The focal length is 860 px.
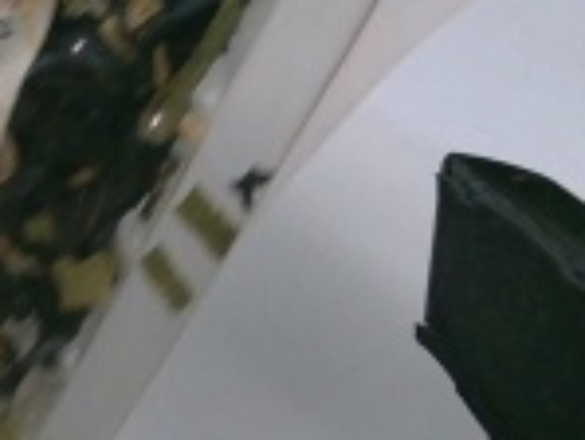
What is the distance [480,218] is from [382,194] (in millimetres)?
205

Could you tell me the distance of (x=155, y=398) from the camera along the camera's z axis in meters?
0.251

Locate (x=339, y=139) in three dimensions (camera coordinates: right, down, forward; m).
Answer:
(0.016, -0.029, 0.318)

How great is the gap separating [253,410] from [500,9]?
0.224 m

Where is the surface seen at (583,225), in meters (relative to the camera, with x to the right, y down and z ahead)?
(0.027, 0.000, 0.089)

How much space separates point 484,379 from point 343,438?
15.0 cm

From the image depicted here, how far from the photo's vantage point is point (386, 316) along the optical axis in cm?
26.6

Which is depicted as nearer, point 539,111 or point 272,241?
point 272,241

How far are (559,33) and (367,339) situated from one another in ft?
0.592

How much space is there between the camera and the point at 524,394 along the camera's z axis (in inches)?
3.50

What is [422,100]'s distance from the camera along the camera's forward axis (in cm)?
33.6

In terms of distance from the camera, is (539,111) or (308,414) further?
(539,111)

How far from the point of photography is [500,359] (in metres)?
0.093

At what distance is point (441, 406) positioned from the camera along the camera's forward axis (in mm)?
246

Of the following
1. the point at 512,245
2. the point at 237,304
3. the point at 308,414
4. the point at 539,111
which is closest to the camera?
the point at 512,245

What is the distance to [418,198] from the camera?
0.300m

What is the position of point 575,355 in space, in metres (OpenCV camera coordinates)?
(0.024, 0.012, 0.081)

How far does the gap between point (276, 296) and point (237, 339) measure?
20 mm

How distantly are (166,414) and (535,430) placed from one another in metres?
0.174

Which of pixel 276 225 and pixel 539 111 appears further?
pixel 539 111

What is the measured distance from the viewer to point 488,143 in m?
0.321

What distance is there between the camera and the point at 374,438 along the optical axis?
0.239 meters

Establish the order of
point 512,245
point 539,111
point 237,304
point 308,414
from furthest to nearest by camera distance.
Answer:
point 539,111 > point 237,304 > point 308,414 > point 512,245
